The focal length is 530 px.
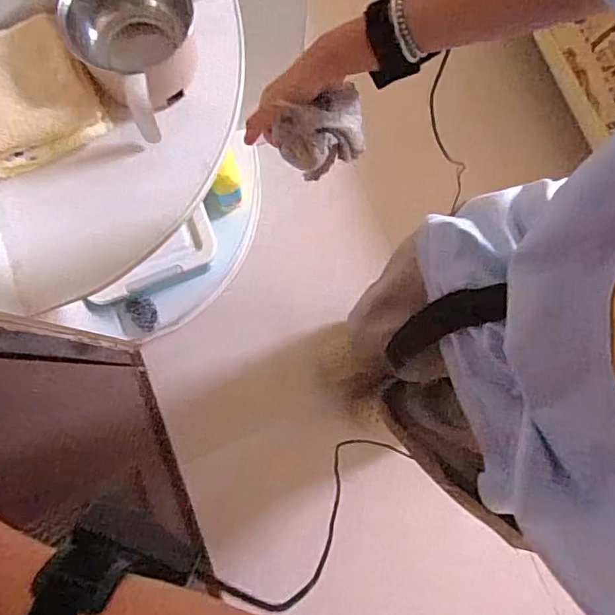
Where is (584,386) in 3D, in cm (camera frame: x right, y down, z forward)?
(16.1, 4.5, 31.9)

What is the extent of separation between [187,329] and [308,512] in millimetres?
524

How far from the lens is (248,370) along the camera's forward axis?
4.475 feet

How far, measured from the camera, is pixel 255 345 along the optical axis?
4.461ft

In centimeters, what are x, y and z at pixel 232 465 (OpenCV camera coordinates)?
(-18.1, 37.2, 131.2)

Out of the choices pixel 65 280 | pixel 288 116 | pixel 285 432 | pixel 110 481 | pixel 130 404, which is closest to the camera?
pixel 288 116

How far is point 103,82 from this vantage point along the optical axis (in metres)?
0.74

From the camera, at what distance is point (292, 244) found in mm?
1305

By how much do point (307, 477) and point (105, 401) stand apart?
51.6 centimetres

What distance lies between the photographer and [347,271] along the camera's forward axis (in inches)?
53.48

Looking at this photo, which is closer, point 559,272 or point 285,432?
point 559,272

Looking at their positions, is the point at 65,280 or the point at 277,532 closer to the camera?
the point at 65,280

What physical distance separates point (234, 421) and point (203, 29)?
0.91m

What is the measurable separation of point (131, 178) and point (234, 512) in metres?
0.84

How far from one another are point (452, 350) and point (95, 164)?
587mm

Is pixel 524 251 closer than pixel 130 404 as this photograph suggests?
Yes

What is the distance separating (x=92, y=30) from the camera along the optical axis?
0.69 meters

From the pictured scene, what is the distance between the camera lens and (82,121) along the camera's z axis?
71.7cm

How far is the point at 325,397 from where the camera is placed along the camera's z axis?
1382 millimetres

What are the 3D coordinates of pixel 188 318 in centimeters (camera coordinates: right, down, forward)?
(-28.8, 2.4, 128.4)

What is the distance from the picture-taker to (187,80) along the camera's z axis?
76.1cm

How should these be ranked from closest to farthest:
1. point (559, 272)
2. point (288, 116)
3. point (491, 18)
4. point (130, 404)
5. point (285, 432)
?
point (559, 272) → point (491, 18) → point (288, 116) → point (130, 404) → point (285, 432)

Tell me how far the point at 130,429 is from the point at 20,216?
2.026 ft
